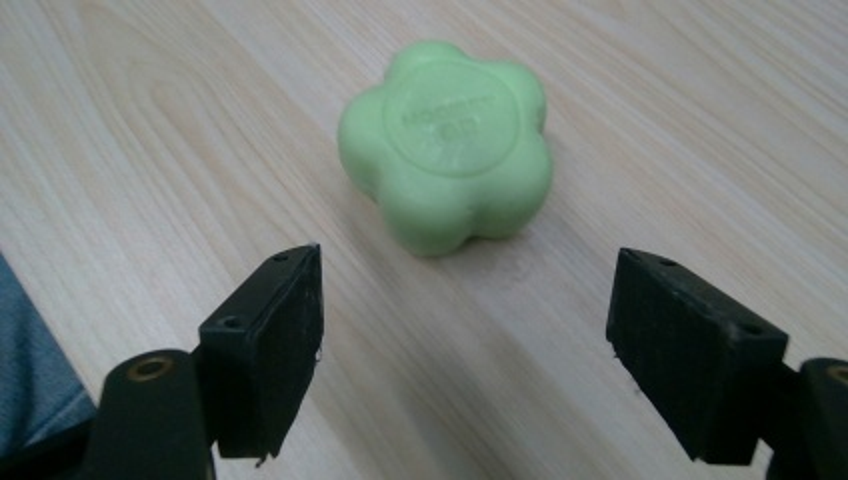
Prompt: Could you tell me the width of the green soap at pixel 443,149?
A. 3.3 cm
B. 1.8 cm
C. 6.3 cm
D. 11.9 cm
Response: C

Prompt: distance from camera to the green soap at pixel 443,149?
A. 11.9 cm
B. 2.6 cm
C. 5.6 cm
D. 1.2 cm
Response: A

